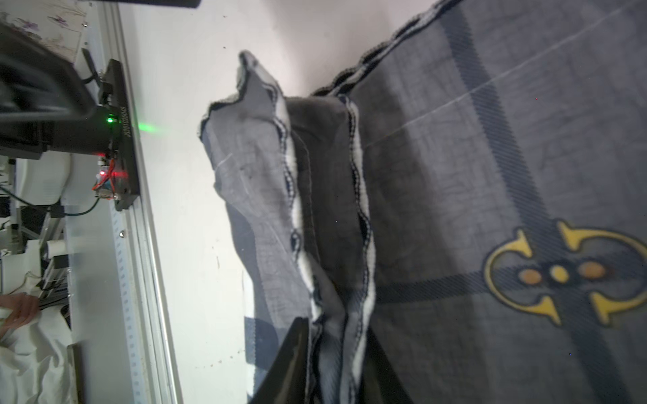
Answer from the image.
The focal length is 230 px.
**Question:** You're looking through the wrist camera. How would you move to aim straight at the gold emblem located at (559, 273)?
**Answer:** 7.7 centimeters to the right, 3.5 centimeters up

**Question:** Quick one: lateral offset from the jaws to the pillowcase located at (454, 174)?
**Answer:** 5.1 centimeters to the right

**Question:** Is the pillowcase located at (454, 174) beyond where the jaws end up after a 4 centimeters advance along their pointing direction?
**Answer:** no

**Question:** Does the hand have to go higher or lower in its camera image to point at the pillowcase located at (454, 174)?
**Answer:** up

